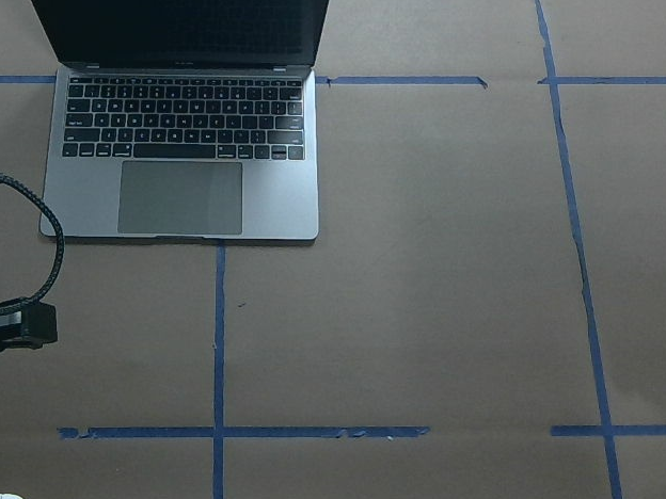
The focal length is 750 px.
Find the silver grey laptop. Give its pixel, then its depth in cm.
(185, 101), 87.7 cm
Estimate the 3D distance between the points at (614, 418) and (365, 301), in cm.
27.5
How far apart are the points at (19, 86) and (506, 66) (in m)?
0.588
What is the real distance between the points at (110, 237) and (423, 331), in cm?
35.2
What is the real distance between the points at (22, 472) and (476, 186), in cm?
57.4
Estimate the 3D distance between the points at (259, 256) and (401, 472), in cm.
26.1
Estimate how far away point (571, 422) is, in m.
0.762
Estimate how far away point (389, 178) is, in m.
0.855
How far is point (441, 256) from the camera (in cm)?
82.4
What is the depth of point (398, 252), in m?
0.824
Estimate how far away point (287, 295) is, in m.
0.807
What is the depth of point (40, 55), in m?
0.904
